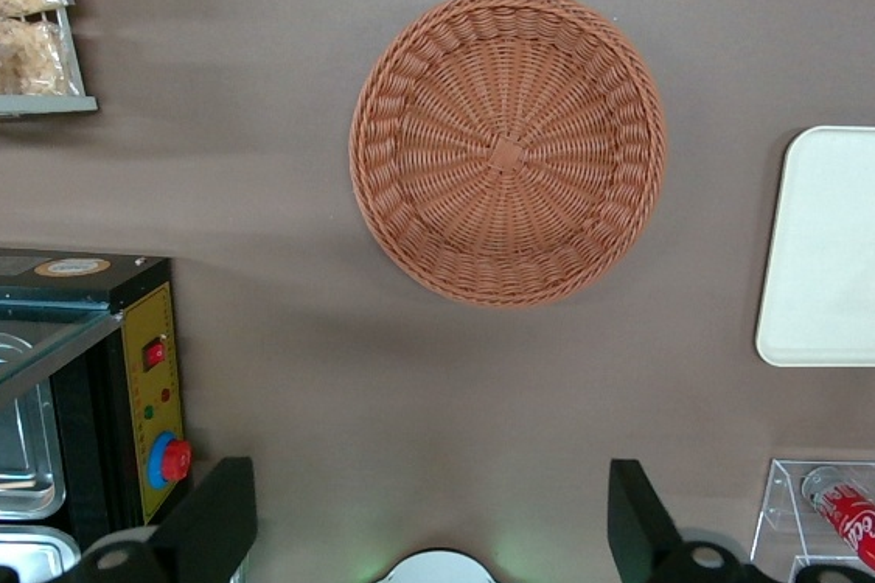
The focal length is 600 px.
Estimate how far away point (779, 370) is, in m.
0.691
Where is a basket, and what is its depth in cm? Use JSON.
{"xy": [508, 146], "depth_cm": 59.4}
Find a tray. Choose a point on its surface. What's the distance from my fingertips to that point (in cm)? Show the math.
Where the fingertips would meet: at (436, 468), depth ≈ 16.3 cm
Tray: at (843, 252), depth ≈ 65.0 cm
Ahead = object depth - fingertip depth = 65.0 - 16.3 = 48.7 cm
Right of the fingertips ≈ 40.4 cm
Down from the fingertips ≈ -7.7 cm
Straight-line distance = √(ahead² + right² + down²) = √(48.7² + 40.4² + (-7.7)²) = 63.7 cm
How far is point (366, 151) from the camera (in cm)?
56.0
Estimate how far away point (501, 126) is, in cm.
58.9
